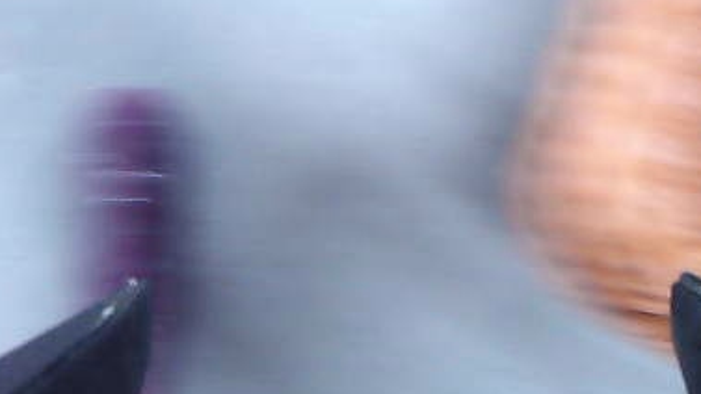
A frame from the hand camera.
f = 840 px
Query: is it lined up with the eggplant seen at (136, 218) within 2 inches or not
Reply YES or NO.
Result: NO.
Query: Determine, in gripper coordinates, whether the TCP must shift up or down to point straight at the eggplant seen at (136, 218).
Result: Down.
